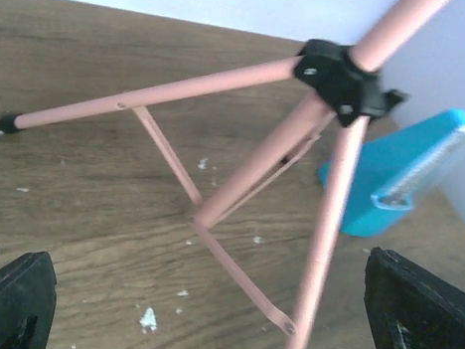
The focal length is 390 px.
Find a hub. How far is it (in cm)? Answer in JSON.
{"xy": [338, 80], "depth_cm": 23.4}
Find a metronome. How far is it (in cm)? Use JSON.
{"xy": [402, 173], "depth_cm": 47.8}
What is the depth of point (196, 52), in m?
0.630
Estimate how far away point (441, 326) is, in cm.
6.4
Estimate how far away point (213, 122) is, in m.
0.546
